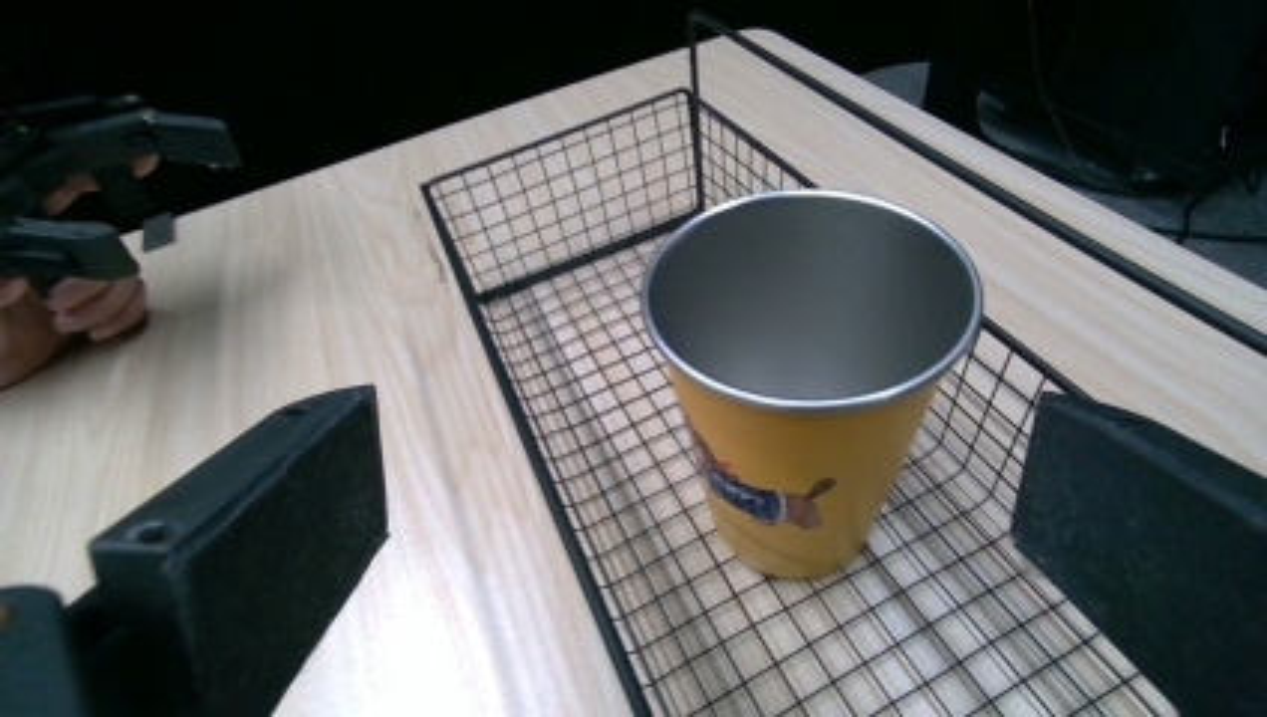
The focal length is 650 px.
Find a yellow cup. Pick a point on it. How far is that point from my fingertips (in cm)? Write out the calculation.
Where the fingertips would meet: at (683, 396), depth ≈ 11.2 cm
Yellow cup: at (811, 291), depth ≈ 21.9 cm
Ahead = object depth - fingertip depth = 21.9 - 11.2 = 10.7 cm
Right of the fingertips ≈ 5.1 cm
Down from the fingertips ≈ -2.9 cm
Total distance = sqrt(ahead^2 + right^2 + down^2) = sqrt(10.7^2 + 5.1^2 + (-2.9)^2) = 12.2 cm
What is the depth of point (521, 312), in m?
0.35
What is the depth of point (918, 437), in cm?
26.5
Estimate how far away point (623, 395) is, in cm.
30.3
